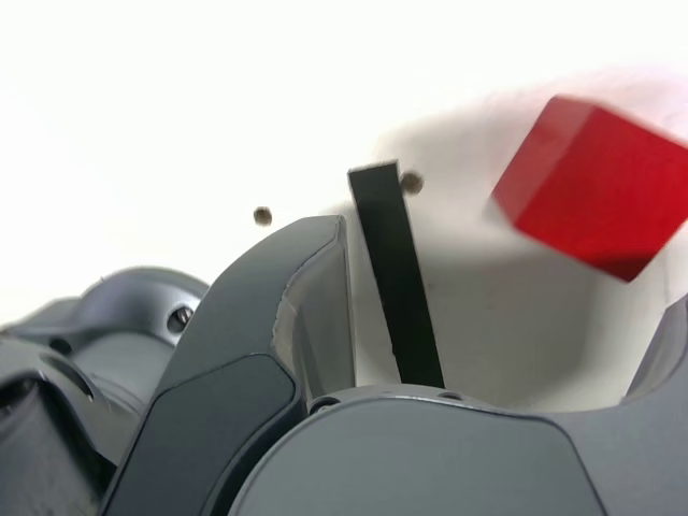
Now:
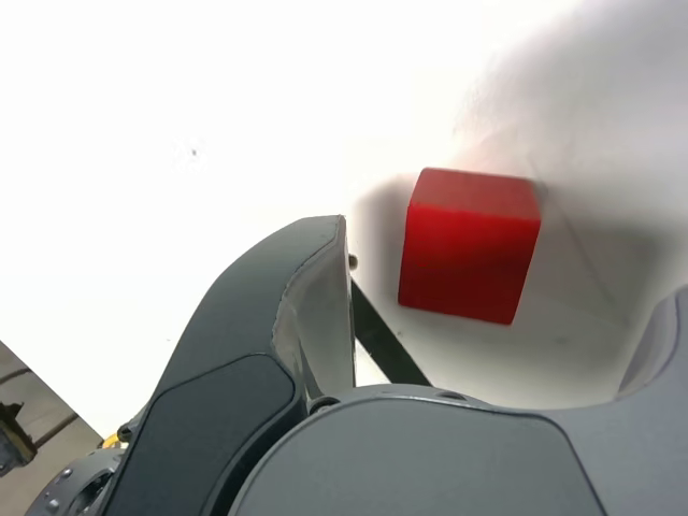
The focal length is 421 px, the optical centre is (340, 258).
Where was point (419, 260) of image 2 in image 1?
[573, 177]
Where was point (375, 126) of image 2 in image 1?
[525, 24]
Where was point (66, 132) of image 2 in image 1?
out of view
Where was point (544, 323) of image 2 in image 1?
[591, 306]
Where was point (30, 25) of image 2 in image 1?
out of view
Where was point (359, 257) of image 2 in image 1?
[427, 180]
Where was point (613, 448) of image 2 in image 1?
on the gripper
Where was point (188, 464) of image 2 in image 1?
on the gripper
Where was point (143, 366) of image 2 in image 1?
[52, 256]
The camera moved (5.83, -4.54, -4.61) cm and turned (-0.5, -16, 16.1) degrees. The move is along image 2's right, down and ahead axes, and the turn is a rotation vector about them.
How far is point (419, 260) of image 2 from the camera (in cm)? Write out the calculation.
In image 1: (573, 177)
Lens distortion: small
Corrected for the turn = (573, 177) rotated by (0.5, 16, -16.1) degrees = (716, 60)
Shift in x = 716 - 419 = 297 px
Pixels from centre = 716 - 340 = 376 px
Depth = (focal length * move right - pixels from centre * move ahead) / shift = (421 * 5.83 - 376 * (-4.61)) / 297 = (2454.43 - (-1733.36)) / 297 = 4187.79 / 297 = 14.1 cm
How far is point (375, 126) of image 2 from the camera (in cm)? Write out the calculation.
In image 1: (525, 24)
Lens distortion: small
Corrected for the turn = (525, 24) rotated by (0.5, 16, -16.1) degrees = (597, -86)
Shift in x = 597 - 375 = 222 px
Pixels from centre = 597 - 340 = 257 px
Depth = (focal length * move right - pixels from centre * move ahead) / shift = (421 * 5.83 - 257 * (-4.61)) / 222 = (2454.43 - (-1184.77)) / 222 = 3639.2 / 222 = 16.4 cm
